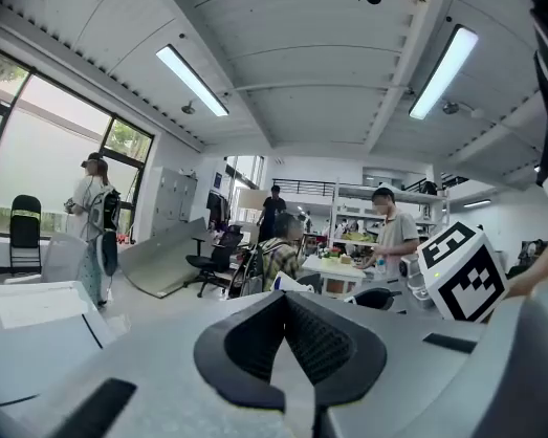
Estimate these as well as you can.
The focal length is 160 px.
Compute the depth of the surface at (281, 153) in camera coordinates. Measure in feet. About 10.3 feet
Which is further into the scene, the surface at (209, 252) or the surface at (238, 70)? The surface at (209, 252)
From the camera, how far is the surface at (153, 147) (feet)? About 8.5 feet
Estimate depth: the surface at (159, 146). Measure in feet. About 8.7 feet
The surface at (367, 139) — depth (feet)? About 8.0 feet
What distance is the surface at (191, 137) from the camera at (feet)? About 10.6 feet
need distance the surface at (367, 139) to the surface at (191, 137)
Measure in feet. About 12.3 feet
